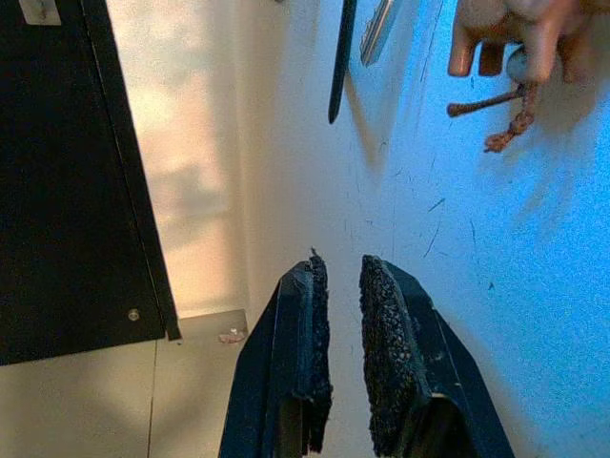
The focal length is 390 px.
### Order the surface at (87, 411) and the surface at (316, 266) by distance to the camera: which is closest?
The surface at (316, 266)

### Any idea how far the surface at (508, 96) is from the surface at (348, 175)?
13.4 centimeters

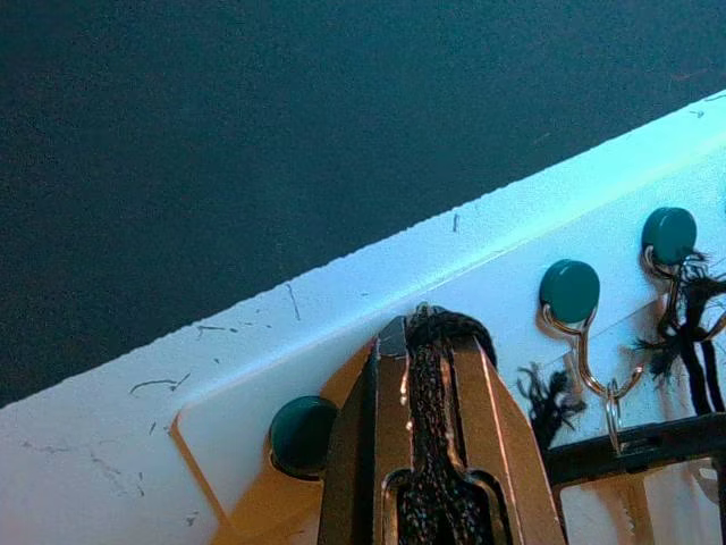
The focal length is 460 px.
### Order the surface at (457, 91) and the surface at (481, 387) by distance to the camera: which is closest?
The surface at (481, 387)

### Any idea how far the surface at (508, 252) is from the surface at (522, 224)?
1.0 centimeters

